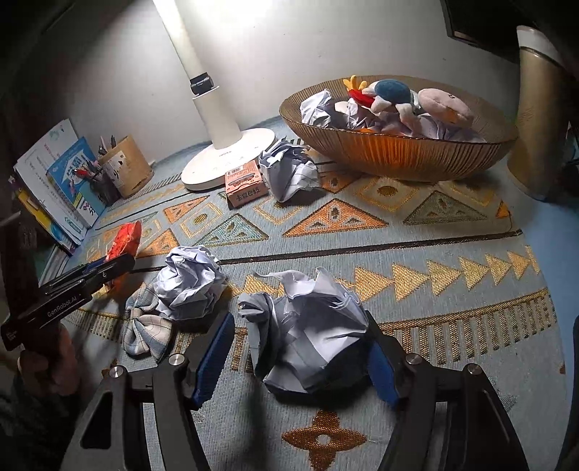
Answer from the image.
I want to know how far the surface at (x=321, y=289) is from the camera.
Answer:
8.9 centimetres
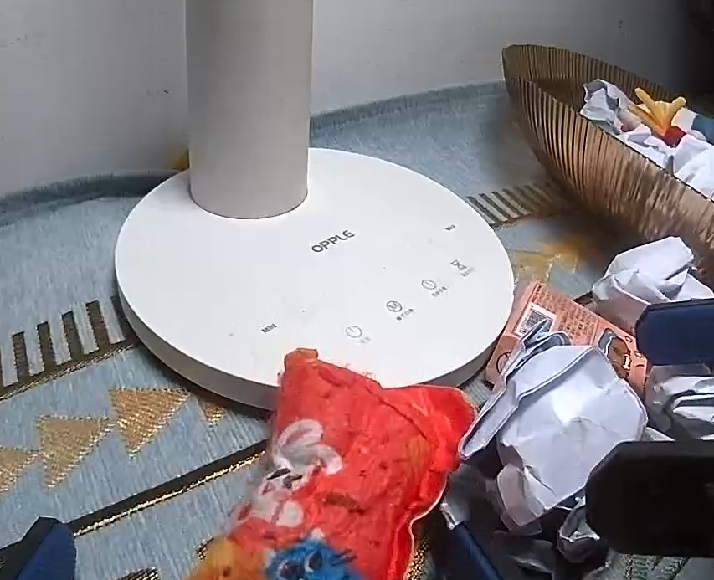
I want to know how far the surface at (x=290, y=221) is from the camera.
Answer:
20.6 centimetres
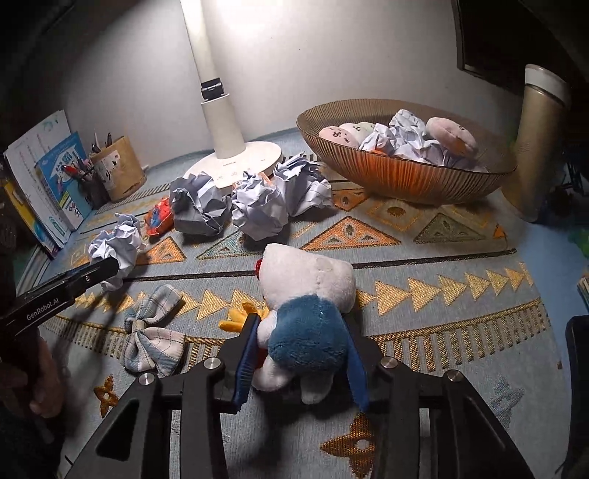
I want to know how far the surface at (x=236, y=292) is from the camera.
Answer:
17.3 centimetres
